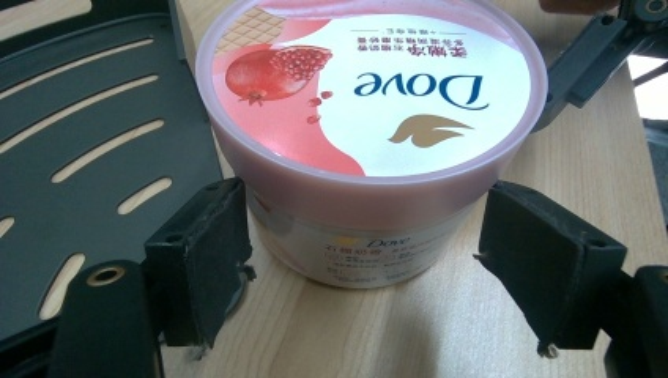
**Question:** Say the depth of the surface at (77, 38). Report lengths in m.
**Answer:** The camera sees the surface at (77, 38) at a depth of 0.217 m.

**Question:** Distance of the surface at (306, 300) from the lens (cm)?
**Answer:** The z-distance from the camera to the surface at (306, 300) is 12.9 cm.

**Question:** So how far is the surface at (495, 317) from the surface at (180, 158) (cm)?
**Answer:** Going straight from the surface at (495, 317) to the surface at (180, 158) covers 15.4 cm.

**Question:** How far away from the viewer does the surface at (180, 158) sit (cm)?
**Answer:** Along the camera's viewing axis, the surface at (180, 158) is 16.6 cm out.

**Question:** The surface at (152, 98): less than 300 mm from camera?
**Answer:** Yes

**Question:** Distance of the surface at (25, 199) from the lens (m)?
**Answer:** From the viewpoint of this photo, the surface at (25, 199) is 0.152 m away.

